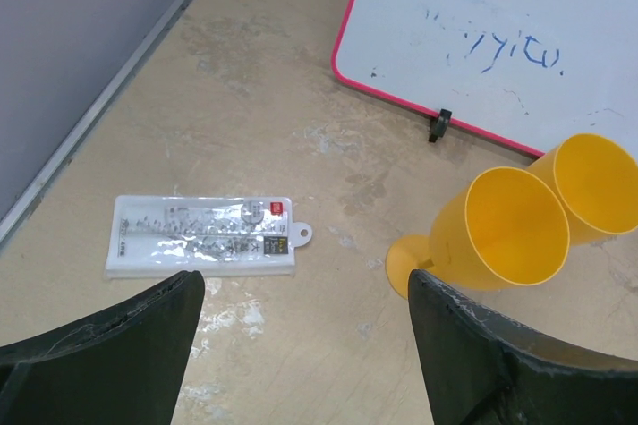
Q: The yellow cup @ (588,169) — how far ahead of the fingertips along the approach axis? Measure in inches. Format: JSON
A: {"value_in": 6.5}
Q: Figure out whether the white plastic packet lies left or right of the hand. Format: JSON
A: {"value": "left"}
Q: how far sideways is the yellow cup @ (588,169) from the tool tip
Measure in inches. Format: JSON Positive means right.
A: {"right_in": 9.2}
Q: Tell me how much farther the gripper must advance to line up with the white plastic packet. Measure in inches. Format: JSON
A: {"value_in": 6.3}
